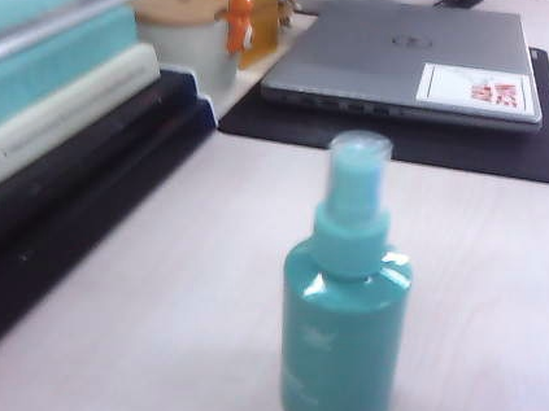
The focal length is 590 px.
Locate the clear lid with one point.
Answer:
(361, 148)

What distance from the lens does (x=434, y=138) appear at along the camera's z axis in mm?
458

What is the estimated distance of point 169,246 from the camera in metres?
0.341

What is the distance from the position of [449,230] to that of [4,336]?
0.252m

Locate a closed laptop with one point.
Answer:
[406, 68]

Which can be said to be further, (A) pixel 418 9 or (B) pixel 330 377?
(A) pixel 418 9

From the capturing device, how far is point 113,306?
11.76 inches

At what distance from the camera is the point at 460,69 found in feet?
1.746

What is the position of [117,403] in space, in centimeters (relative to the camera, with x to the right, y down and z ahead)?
(-6.6, 8.3, 24.8)

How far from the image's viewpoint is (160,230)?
1.165 ft

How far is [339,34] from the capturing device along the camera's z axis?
0.617 m

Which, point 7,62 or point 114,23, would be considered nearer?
point 7,62

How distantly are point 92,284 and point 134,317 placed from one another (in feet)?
0.119

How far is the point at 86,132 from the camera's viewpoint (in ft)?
1.183

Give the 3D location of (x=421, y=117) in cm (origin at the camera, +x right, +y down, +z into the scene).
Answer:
(11.8, -7.1, 47.0)

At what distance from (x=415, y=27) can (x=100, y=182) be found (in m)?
0.427

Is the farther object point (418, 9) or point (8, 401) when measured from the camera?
point (418, 9)

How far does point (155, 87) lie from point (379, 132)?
0.576 feet

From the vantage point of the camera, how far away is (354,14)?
2.220ft

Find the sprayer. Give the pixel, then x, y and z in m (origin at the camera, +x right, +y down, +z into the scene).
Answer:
(344, 327), at (0.024, 0.042, 0.200)
